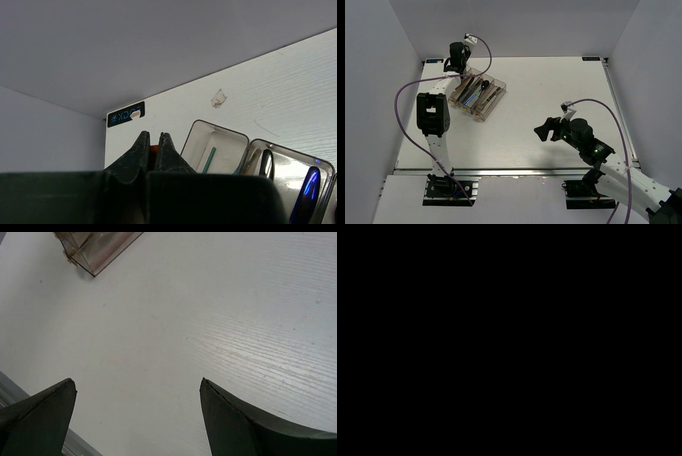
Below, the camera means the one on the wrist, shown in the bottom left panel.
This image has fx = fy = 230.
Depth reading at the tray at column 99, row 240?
approx. 432 millimeters
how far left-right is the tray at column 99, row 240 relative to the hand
85 millimeters to the left
